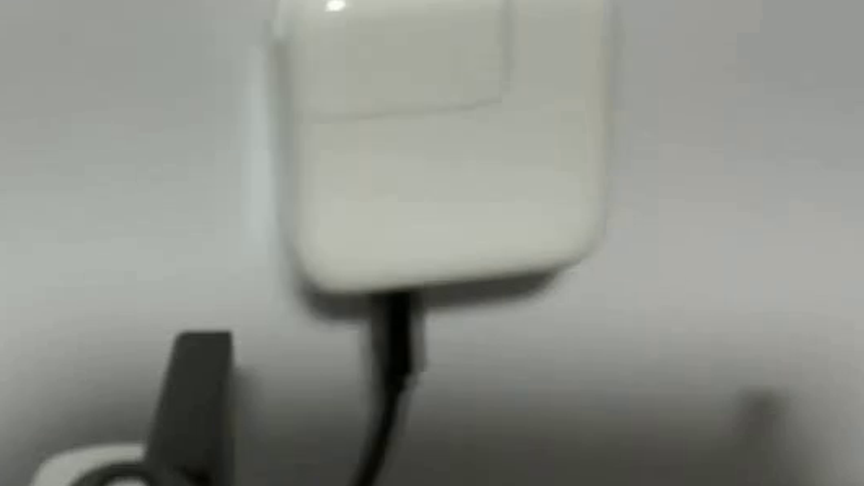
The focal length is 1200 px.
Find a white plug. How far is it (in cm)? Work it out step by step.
Pixel: (444, 43)
Opposite edges: (275, 64), (611, 43)
Size in the image = sqrt((611 - 275)^2 + (64 - 43)^2) = 337 px
True size ≈ 4.9 cm
Distance = focal length * true size / size in the image = 1200 * 4.9 / 337 = 17.4 cm
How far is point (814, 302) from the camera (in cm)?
21.9
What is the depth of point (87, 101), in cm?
18.1
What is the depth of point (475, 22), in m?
0.169
